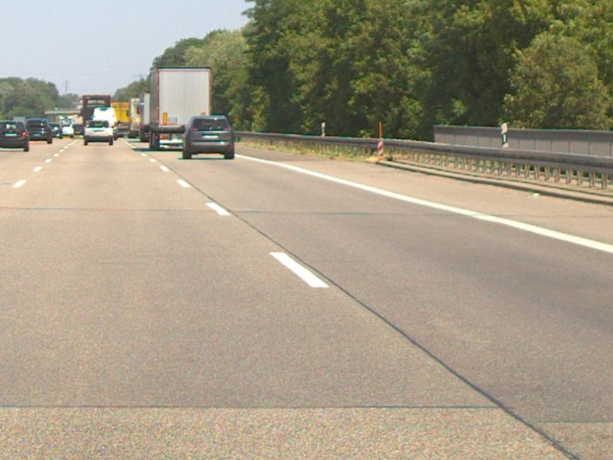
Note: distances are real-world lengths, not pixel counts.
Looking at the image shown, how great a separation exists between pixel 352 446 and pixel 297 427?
0.72 metres

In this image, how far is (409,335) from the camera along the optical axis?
1892cm

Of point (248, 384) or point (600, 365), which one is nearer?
point (248, 384)

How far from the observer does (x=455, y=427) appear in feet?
44.4

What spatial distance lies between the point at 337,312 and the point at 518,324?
5.19 feet

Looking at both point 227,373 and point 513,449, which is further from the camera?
point 227,373

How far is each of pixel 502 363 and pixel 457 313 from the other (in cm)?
384

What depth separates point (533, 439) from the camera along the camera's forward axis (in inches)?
515

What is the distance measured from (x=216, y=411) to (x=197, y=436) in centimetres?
124

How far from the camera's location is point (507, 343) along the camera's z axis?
18189mm

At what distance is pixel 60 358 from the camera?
17156mm

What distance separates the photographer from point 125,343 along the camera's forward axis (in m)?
18.1

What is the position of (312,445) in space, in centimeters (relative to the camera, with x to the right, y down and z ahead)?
(2, 100, 1271)

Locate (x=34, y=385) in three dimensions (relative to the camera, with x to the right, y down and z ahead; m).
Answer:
(-1.55, 0.88, 15.36)

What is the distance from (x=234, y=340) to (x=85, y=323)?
1659 millimetres

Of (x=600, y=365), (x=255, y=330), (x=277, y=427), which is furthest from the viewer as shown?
(x=255, y=330)

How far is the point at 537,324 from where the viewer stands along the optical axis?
788 inches

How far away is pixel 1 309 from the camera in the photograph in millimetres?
21262

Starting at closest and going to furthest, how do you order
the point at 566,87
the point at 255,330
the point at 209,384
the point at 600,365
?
the point at 209,384 < the point at 600,365 < the point at 255,330 < the point at 566,87

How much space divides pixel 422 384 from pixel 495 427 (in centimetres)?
210

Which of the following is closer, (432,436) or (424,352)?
(432,436)

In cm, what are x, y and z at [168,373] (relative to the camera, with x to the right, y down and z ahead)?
(-82, 85, 1606)

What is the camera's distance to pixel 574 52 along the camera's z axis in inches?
3020
